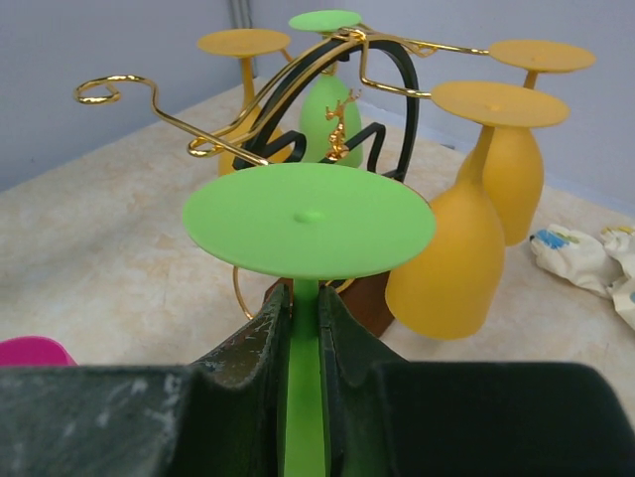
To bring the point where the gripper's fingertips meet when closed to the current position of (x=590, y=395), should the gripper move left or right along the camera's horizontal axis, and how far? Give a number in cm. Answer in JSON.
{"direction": "right", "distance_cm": 2.7}

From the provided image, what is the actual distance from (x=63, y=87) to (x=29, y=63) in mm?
60

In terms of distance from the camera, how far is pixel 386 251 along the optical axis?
105 mm

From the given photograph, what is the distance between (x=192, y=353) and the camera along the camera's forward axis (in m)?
0.420

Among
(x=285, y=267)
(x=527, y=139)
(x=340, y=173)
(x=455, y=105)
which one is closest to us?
(x=285, y=267)

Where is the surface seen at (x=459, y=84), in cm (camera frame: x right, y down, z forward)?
(9.0, -9.9, 24.4)

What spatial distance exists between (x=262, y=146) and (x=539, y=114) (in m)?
0.155

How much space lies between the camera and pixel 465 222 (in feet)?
0.848

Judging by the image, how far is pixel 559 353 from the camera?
400 millimetres

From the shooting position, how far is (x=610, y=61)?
0.487 m

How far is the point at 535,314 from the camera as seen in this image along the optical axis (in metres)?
0.435

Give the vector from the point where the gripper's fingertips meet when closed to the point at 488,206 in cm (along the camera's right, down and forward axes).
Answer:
(11.9, -4.4, 11.2)

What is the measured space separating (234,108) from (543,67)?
2.158 ft

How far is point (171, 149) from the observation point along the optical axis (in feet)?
2.344

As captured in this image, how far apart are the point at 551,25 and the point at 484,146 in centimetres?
41.0

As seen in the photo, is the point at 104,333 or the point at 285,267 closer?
the point at 285,267

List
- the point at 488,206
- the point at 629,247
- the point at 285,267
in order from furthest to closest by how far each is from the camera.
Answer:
the point at 629,247 → the point at 488,206 → the point at 285,267

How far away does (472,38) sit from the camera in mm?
586

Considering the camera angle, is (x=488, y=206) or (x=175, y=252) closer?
(x=488, y=206)

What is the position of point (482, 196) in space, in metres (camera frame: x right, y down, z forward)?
(0.110, -0.030, 0.257)

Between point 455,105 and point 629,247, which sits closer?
point 455,105

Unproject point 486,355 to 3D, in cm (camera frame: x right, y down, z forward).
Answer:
(17.6, 11.8, 40.3)

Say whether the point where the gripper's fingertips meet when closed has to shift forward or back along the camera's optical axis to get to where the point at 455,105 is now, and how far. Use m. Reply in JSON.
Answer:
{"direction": "forward", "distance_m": 0.067}

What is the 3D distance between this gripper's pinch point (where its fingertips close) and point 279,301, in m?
0.026

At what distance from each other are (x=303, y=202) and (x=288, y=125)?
66.7cm

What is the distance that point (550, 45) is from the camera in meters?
0.307

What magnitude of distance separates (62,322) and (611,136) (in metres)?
0.751
